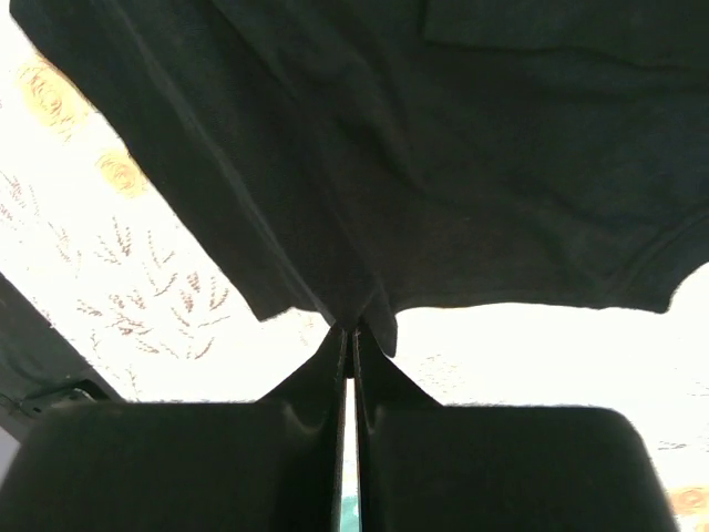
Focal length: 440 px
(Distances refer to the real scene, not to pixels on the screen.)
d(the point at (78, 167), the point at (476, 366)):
9.3 in
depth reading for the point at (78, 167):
8.4 in
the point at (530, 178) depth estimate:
7.2 in
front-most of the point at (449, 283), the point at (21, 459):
the point at (21, 459)
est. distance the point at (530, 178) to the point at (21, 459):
7.3 in
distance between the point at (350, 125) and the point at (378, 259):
2.5 in
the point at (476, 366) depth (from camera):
9.9 in
